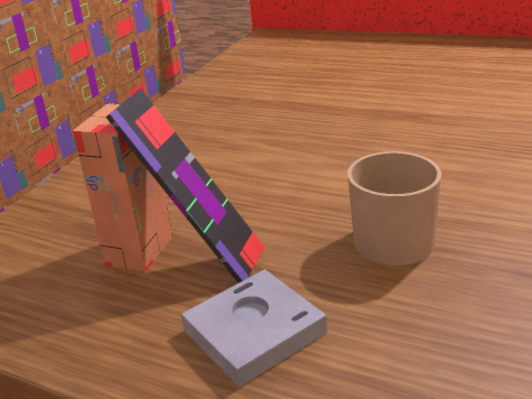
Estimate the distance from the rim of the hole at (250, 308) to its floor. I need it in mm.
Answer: 9
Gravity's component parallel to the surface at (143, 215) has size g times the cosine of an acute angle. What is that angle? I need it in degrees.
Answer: 0
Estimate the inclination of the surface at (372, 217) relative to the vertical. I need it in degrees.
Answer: 3
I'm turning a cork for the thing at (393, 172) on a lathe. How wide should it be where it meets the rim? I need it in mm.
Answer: 85
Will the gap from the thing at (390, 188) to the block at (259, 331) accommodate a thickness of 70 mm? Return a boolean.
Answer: True
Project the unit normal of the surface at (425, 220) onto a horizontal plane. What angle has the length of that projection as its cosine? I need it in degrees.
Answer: 3
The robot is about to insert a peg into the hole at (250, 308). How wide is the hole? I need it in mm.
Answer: 34
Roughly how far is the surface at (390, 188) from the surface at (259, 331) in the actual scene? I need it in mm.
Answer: 240
